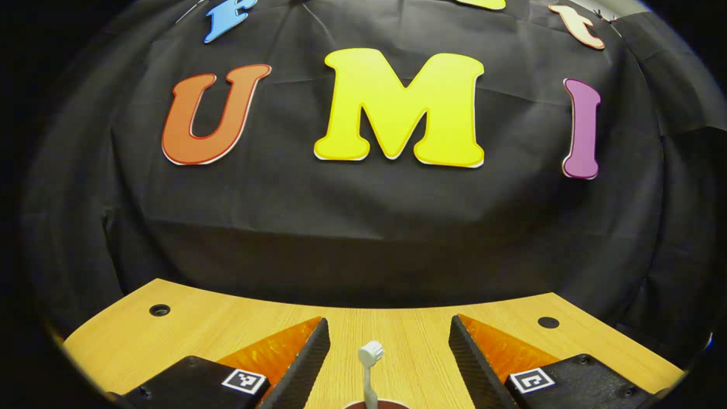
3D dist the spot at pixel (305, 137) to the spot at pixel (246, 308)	400 mm
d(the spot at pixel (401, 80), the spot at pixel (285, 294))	548 mm
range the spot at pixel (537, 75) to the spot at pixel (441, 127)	318 mm
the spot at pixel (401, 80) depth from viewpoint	437 mm
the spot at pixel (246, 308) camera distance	421 mm
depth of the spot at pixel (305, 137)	447 mm
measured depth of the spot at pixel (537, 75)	402 mm
